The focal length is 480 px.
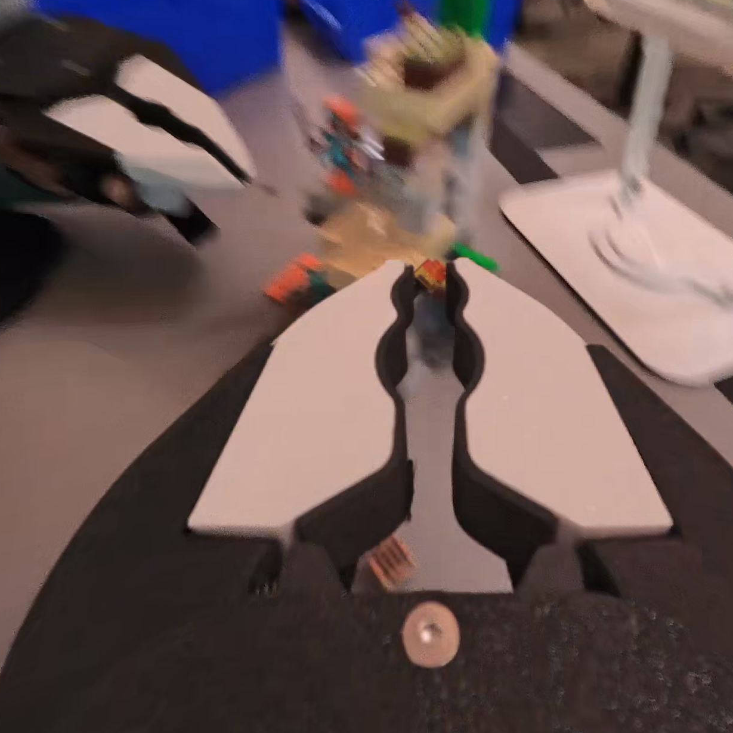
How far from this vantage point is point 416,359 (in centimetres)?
28.7

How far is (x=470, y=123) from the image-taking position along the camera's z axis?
0.206 meters

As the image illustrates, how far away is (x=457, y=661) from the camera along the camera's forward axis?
5.2 cm

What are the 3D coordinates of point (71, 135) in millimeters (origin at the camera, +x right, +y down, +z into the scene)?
(-140, -116, 243)

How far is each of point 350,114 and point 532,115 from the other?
415 millimetres

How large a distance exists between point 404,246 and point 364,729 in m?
0.190

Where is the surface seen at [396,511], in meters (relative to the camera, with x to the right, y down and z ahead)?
(0.006, 0.022, 0.081)

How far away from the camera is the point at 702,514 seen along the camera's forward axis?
6.3 centimetres

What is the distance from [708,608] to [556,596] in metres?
0.019

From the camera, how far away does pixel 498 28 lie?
0.640 m

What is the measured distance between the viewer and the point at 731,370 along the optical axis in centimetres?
28.1

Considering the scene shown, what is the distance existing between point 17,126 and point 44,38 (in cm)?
6.0

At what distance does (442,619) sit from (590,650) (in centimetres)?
1.5

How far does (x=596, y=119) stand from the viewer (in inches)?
20.30

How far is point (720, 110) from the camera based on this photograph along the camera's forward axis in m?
1.945

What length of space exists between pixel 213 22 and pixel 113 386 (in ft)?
1.409

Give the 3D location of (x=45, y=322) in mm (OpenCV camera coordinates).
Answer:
(-198, -33, 336)

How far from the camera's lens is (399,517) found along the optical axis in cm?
7.9
